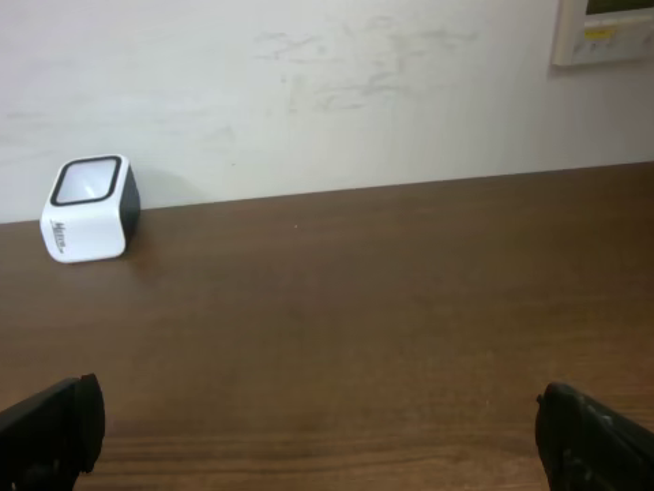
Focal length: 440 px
Operator: closer to camera: the point at <529, 308> or the point at <59, 130>?
Robot: point at <529, 308>
Operator: closer to camera: the point at <639, 90> or the point at <151, 385>?
Robot: point at <151, 385>
Operator: closer to camera: the point at <59, 81> or the point at <235, 405>?
Robot: point at <235, 405>
Operator: What is the distance between the point at <59, 81> and the point at <483, 315>, measured point to point, in centimeters?
Robot: 55.9
Operator: Give me the depth of the point at <483, 315>. Give it in centimeters.
Robot: 37.7
